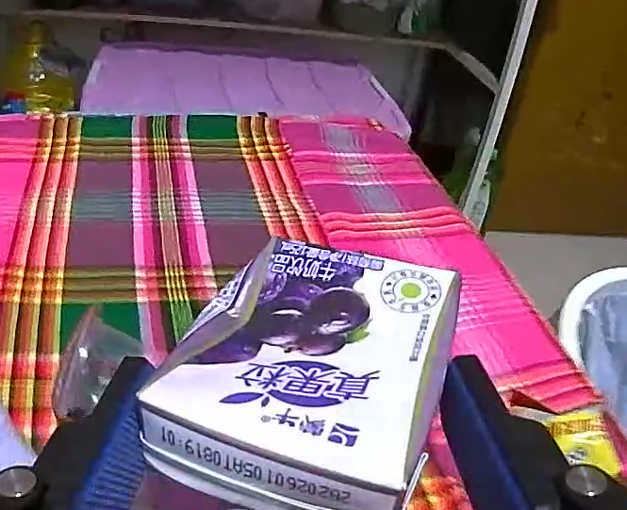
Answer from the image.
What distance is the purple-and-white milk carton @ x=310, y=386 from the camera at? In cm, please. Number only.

10.5

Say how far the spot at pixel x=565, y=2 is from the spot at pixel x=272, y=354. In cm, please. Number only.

114.8

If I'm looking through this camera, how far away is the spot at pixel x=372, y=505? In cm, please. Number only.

8.8

